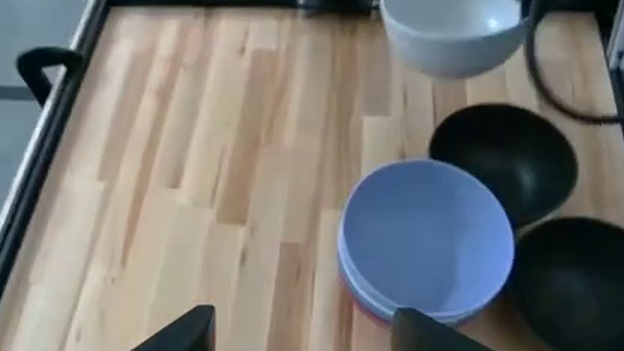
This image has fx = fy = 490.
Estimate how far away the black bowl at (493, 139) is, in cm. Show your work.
Physical span ≈ 14.9 cm
Edges: (458, 112), (562, 201)
Apparent span = √((562 - 458)² + (201 - 112)²) = 137 px
Distance from the camera = focal length · physical span / apparent span = 490 · 14.9 / 137 = 53.3 cm
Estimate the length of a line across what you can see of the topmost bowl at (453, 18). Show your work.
Physical span ≈ 11.7 cm
Edges: (385, 24), (524, 24)
Apparent span = 524 - 385 = 139 px
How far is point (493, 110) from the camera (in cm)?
55.5
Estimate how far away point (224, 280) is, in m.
0.559
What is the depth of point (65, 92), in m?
0.694
